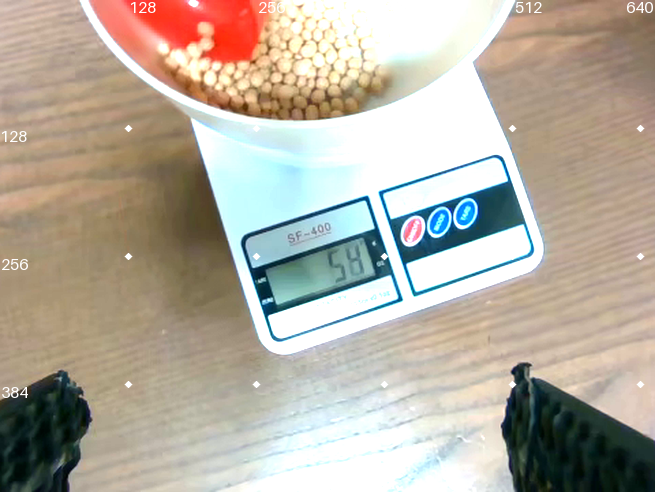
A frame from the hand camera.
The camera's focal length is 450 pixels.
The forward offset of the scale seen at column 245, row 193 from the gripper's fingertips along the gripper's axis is 141 millimetres.
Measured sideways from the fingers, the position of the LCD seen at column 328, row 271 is 16 millimetres to the right.
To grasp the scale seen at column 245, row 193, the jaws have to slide left.
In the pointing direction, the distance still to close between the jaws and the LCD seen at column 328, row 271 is 121 millimetres.
